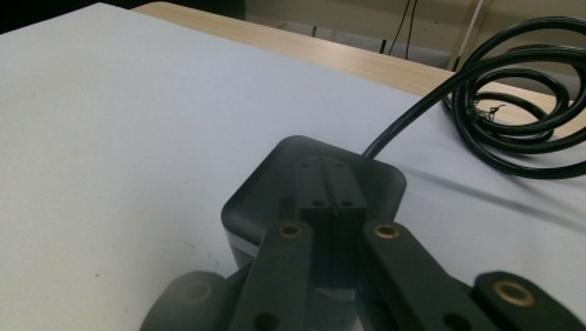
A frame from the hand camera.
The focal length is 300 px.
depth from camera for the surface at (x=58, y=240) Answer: It's about 17.2 cm away.
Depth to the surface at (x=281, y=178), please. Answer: About 12.1 cm from the camera.
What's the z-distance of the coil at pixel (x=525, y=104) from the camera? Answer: 24.6 cm, roughly.
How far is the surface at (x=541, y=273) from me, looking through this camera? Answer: I'd estimate 15.2 cm.
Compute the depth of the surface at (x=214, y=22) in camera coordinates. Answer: About 44.8 cm from the camera.
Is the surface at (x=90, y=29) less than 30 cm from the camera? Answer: Nope
